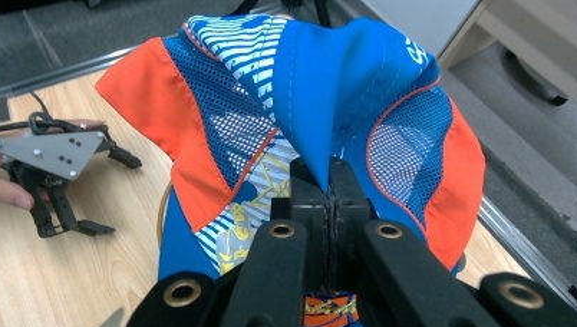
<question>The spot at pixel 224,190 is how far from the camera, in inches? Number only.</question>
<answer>5.6</answer>
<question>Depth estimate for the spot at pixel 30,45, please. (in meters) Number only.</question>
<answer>1.275</answer>
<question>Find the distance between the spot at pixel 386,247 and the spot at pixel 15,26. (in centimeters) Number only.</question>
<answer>180.7</answer>
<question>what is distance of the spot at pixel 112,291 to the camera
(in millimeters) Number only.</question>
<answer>368</answer>
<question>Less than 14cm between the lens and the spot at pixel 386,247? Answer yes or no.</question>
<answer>Yes.</answer>
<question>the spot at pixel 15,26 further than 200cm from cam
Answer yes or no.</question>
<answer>No.</answer>
